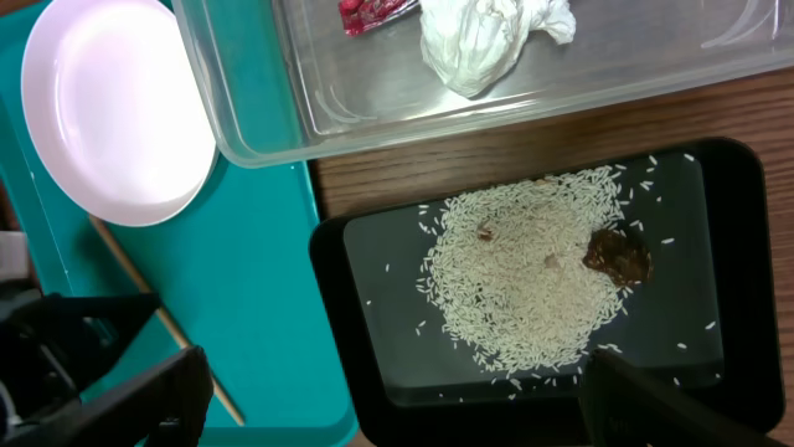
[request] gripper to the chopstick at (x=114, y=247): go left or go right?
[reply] The side of the gripper that the chopstick at (x=114, y=247) is on is the left.
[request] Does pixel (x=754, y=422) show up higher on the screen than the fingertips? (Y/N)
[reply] N.
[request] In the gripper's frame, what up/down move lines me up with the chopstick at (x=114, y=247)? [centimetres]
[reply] The up/down move of the end effector in its own frame that lines it up with the chopstick at (x=114, y=247) is 10.6 centimetres down.
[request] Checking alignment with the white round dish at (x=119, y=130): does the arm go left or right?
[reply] The white round dish at (x=119, y=130) is positioned to the gripper's left.
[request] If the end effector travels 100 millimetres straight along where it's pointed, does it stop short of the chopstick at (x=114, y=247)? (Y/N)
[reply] Y
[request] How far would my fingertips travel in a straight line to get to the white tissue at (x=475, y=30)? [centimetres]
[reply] The Euclidean distance from the gripper fingertips to the white tissue at (x=475, y=30) is 18.8 centimetres.
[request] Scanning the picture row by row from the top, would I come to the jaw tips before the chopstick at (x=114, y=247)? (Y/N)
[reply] N.
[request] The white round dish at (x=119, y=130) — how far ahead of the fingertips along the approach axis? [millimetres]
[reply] Measured along the approach axis, the fingertips are short of the white round dish at (x=119, y=130) by 270 millimetres.
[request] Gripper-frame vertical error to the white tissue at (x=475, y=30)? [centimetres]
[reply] The up/down move of the end effector in its own frame that lines it up with the white tissue at (x=475, y=30) is 7.5 centimetres up.
